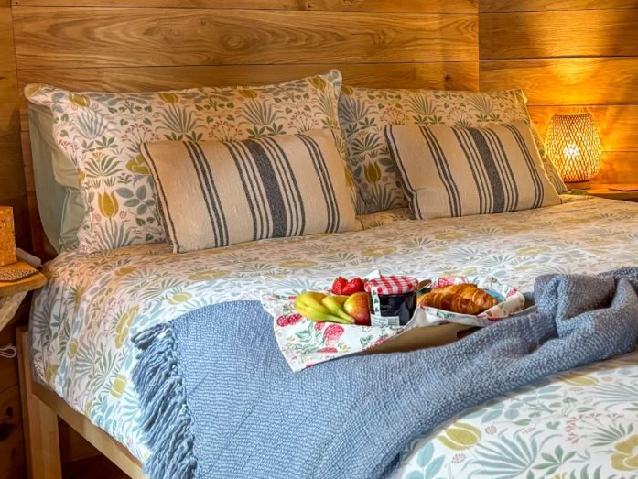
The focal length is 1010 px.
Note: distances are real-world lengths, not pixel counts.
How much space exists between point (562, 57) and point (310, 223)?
1.51 meters

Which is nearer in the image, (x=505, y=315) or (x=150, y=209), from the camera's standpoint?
(x=505, y=315)

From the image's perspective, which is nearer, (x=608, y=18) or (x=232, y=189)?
(x=232, y=189)

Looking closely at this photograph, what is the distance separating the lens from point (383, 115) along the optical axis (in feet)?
10.1

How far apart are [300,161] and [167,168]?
1.13ft

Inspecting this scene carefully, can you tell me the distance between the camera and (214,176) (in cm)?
257

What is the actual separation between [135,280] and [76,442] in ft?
3.18

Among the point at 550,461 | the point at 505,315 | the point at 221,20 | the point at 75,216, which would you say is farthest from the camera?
the point at 221,20

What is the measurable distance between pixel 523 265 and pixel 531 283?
0.18 metres

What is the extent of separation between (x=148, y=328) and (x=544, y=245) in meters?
0.93

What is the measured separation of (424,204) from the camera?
2.92 meters

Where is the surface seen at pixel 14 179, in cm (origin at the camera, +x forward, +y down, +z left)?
(290, -17, 81)

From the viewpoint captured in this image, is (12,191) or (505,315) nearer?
(505,315)

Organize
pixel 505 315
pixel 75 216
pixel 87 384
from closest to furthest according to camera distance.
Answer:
pixel 505 315, pixel 87 384, pixel 75 216

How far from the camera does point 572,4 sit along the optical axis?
364cm

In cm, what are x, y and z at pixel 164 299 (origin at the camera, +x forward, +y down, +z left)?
(210, 12, 30)

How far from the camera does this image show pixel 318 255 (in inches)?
95.1

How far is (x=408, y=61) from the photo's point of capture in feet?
11.6

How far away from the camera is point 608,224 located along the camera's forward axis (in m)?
2.66

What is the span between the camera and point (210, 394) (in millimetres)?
1699

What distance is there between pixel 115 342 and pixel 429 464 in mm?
1049

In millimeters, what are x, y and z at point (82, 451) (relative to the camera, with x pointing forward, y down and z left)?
(3073, 606, 666)

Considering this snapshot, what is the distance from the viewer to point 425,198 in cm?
292
